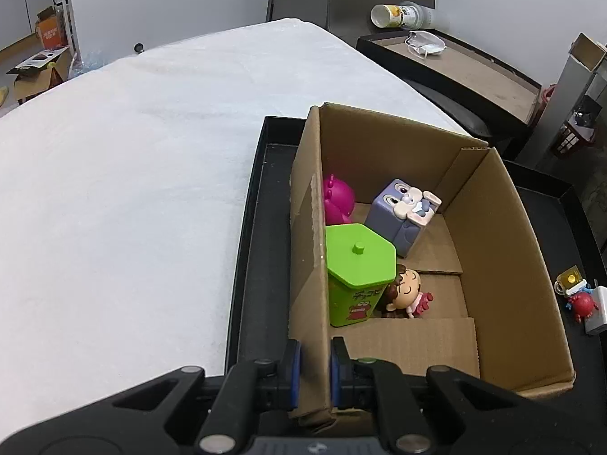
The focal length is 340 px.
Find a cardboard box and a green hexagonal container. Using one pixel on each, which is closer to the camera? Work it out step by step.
Cardboard box: at (500, 245), depth ≈ 22.1 cm
Green hexagonal container: at (358, 272), depth ≈ 19.3 cm
Comparison: 19.3 < 22.1
Closer to the camera: green hexagonal container
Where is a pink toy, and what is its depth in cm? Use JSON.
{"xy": [338, 197], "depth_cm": 23.8}
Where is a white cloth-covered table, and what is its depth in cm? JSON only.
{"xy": [117, 168], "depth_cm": 29.1}
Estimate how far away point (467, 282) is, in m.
0.26
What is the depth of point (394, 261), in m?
0.20
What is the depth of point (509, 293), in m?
0.21
